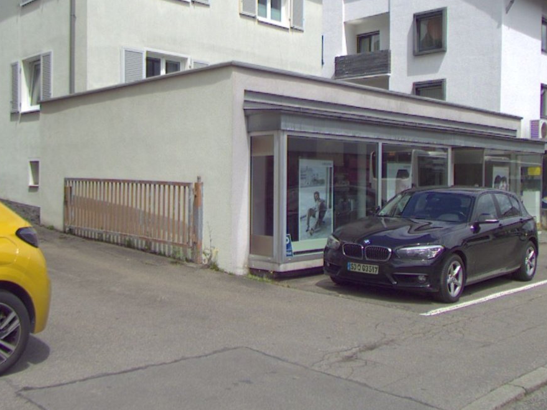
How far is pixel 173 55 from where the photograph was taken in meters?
15.9

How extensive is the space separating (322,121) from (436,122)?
5.12 metres

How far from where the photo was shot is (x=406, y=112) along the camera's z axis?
12.9m

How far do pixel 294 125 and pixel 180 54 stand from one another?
7779mm

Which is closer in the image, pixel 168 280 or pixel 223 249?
pixel 168 280

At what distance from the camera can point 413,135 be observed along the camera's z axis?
38.3ft

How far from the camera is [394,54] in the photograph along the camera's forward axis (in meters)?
26.4

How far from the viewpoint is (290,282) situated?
8.99 meters

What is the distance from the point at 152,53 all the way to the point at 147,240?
6.45 meters

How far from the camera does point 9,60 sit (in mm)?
16433

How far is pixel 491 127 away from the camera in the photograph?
633 inches

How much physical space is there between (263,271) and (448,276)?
2.69m

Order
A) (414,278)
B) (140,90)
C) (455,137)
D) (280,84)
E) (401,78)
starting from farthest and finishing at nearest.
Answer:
(401,78)
(455,137)
(140,90)
(280,84)
(414,278)

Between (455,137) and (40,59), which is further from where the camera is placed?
(40,59)

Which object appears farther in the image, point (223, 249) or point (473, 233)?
point (223, 249)

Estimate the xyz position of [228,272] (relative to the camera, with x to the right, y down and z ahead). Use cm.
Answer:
(-69, 96, 919)

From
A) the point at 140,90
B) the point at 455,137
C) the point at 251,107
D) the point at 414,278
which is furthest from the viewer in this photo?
the point at 455,137

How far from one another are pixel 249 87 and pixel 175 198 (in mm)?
2168

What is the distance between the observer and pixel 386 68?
1039 inches

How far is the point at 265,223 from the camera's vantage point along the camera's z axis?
34.6 ft

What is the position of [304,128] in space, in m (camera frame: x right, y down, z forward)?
(0.44, -1.11, 9.39)

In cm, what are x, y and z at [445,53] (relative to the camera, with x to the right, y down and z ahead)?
(655, -568, 2499)

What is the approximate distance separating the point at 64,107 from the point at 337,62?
17.3 m
